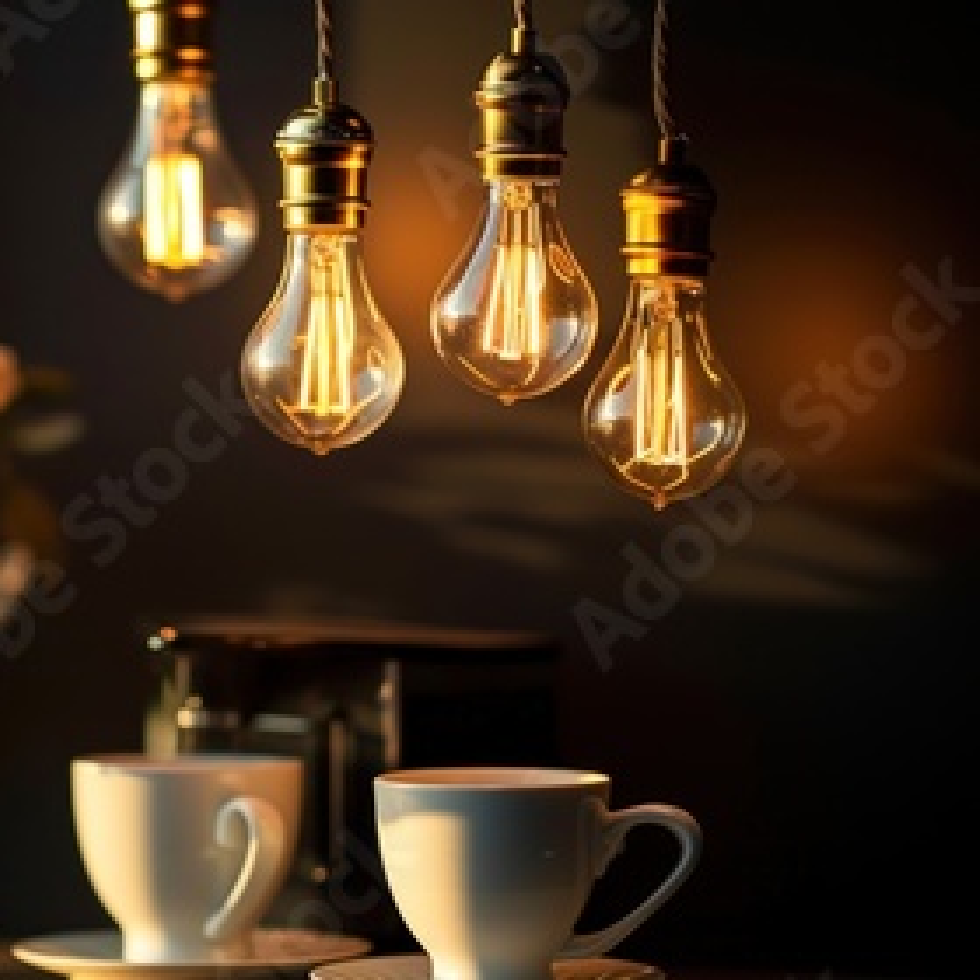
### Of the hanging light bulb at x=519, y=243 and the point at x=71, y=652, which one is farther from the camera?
The point at x=71, y=652

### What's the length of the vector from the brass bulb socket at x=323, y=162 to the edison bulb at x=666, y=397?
About 0.15 m

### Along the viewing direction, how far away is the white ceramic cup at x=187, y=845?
About 1.79 m

